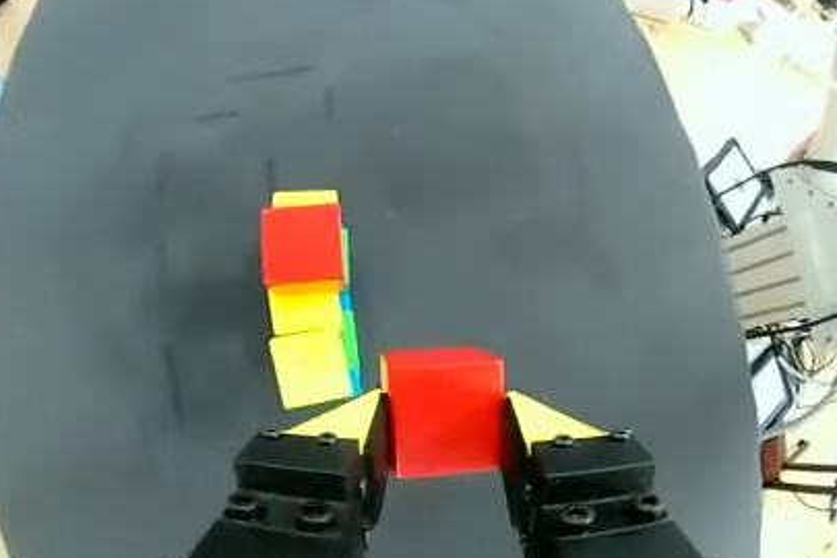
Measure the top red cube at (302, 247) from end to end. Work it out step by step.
True span ≈ 2.8 cm
Opposite edges: (301, 207), (303, 282)
Span in the image = √((303 - 301)² + (282 - 207)²) = 75 px
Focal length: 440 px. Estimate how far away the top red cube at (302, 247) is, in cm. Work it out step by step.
Distance from the camera = focal length × true span / span in the image = 440 × 2.8 / 75 = 16.4 cm
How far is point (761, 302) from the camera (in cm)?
56.7
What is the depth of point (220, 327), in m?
0.24
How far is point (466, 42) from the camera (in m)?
0.35
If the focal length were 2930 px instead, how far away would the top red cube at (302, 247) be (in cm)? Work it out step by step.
Distance from the camera = focal length × true span / span in the image = 2930 × 2.8 / 75 = 109.4 cm
